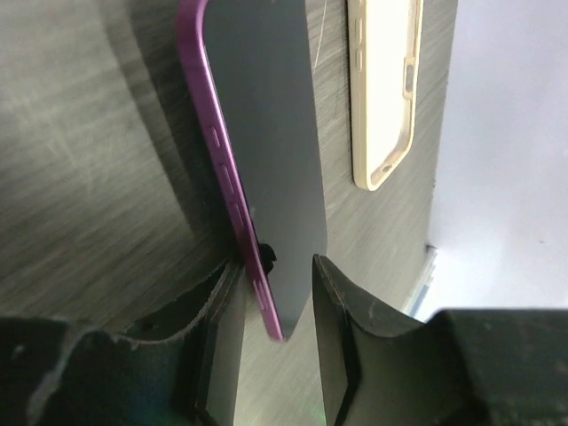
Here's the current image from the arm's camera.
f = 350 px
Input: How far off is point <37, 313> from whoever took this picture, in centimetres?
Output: 8.9 centimetres
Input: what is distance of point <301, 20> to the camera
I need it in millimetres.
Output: 130 millimetres
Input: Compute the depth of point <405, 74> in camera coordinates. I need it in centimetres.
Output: 24.3 centimetres
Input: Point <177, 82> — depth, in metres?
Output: 0.104 metres
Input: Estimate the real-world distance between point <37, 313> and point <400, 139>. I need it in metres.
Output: 0.249 metres
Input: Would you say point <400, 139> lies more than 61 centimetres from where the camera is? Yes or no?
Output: no
